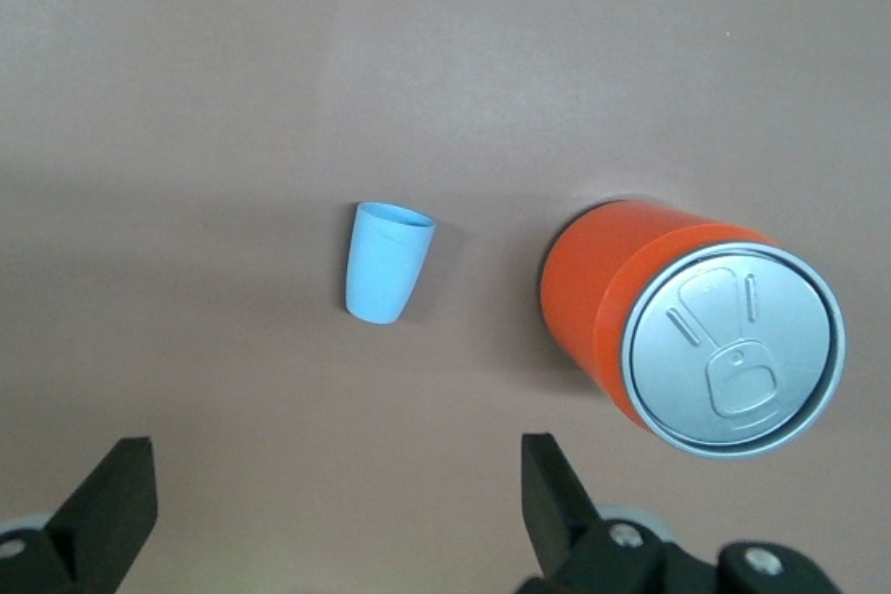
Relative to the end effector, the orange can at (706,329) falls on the right.
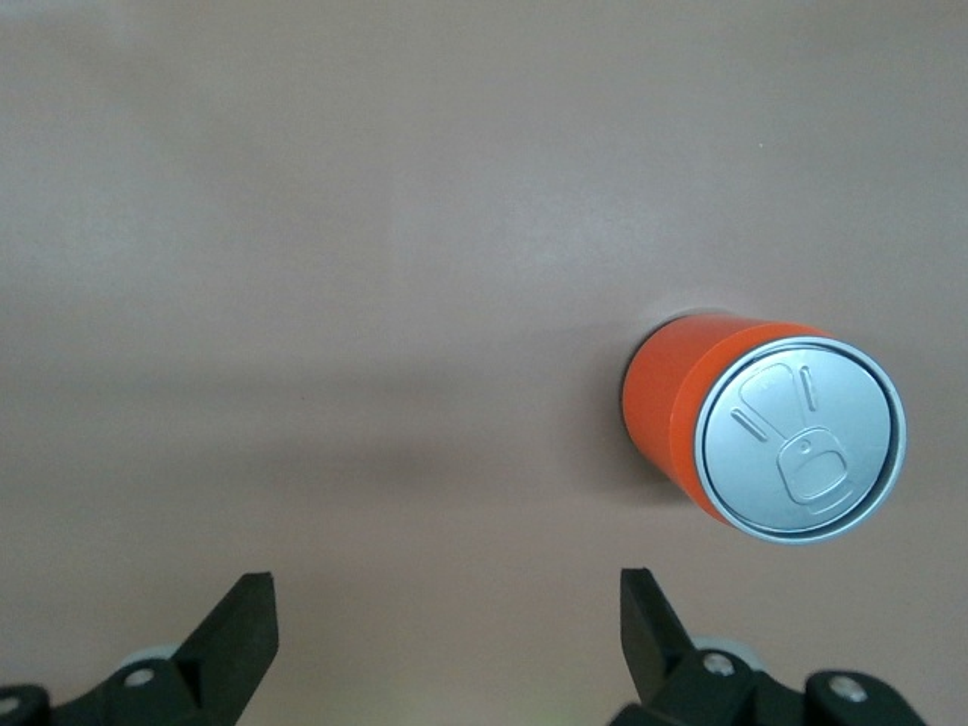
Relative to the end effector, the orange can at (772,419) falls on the right.
